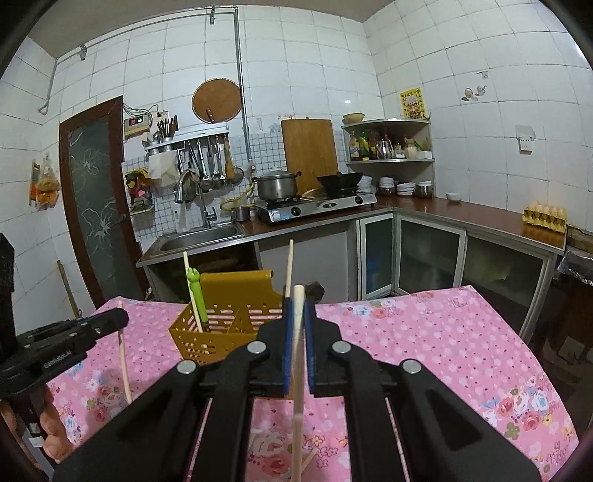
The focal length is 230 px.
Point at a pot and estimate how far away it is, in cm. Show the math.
Position in the image: (277, 184)
Opposite edges: (275, 170), (281, 200)
Apparent span = √((281 − 275)² + (200 − 170)²) = 31 px
True span ≈ 18.3 cm
Depth = focal length × true span / apparent span = 230 × 18.3 / 31 = 135.8 cm
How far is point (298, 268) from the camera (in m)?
1.30
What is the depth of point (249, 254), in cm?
119.3
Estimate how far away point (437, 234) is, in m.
1.10
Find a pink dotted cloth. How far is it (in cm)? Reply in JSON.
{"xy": [449, 330], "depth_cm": 32.8}
